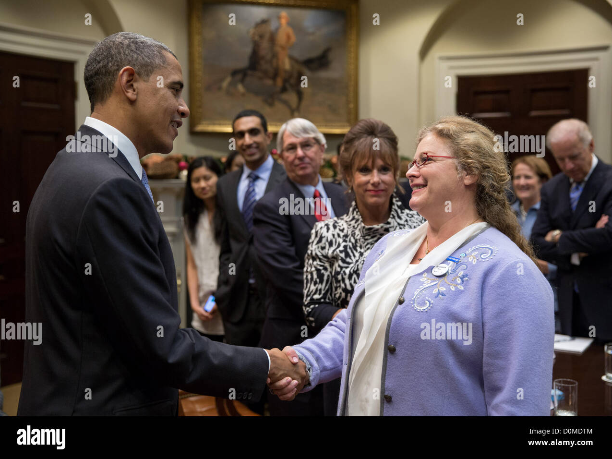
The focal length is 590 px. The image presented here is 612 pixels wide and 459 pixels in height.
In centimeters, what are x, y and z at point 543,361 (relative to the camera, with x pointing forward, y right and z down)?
(147, 59, 33)

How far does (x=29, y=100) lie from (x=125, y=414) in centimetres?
507

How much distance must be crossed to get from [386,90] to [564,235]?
4300mm

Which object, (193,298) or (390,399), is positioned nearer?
(390,399)

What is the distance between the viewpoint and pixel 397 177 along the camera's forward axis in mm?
2536

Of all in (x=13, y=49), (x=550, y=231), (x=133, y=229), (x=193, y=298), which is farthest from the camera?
(x=13, y=49)

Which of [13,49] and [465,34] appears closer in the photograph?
[13,49]

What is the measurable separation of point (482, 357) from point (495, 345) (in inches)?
2.4

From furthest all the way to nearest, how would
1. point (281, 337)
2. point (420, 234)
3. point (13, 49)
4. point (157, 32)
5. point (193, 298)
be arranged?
1. point (157, 32)
2. point (13, 49)
3. point (193, 298)
4. point (281, 337)
5. point (420, 234)

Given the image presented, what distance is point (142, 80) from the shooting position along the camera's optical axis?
1.63 m

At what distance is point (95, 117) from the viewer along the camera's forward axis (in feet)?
5.30

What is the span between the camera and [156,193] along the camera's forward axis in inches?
239

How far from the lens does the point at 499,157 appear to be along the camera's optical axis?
5.74 feet

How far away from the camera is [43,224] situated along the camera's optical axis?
1445mm

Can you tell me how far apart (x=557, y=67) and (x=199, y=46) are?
4.21 meters

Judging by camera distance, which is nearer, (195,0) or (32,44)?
(32,44)

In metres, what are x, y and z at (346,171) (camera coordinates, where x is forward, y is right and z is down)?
(2.60, 0.18, -0.26)

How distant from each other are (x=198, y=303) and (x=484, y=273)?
3.31 m

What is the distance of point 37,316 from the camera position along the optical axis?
1.48 meters

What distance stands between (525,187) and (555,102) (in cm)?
310

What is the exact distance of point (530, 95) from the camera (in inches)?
280

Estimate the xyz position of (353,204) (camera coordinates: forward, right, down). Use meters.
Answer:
(2.56, 0.20, -0.11)

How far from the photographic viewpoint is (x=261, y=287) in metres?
3.58
